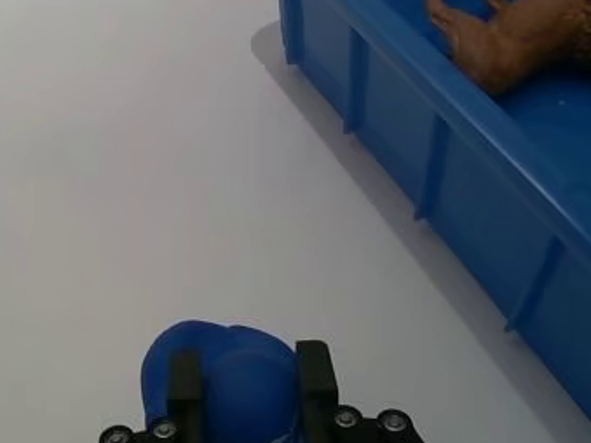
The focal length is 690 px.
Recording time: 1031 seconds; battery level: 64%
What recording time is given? The recording time given is 1031 seconds.
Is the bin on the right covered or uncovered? The bin is uncovered, so you can see inside it.
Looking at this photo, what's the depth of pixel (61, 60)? From the lens, pixel (61, 60) is about 0.287 meters away.
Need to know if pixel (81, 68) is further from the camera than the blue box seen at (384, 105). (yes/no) Yes.
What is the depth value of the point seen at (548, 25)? Looking through the camera, the point seen at (548, 25) is about 0.254 meters away.
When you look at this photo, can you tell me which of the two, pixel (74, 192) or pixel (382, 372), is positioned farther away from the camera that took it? Between pixel (382, 372) and pixel (74, 192), the one that lies farther from the camera is pixel (74, 192).
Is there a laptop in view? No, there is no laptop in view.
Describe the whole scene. A black gripper at the bottom of the photo is around a rounded blue object, above a plain white surface. At the upper right is a blue bin with ribbed sides, and part of a brown object, possibly a toy animal, shows inside it.
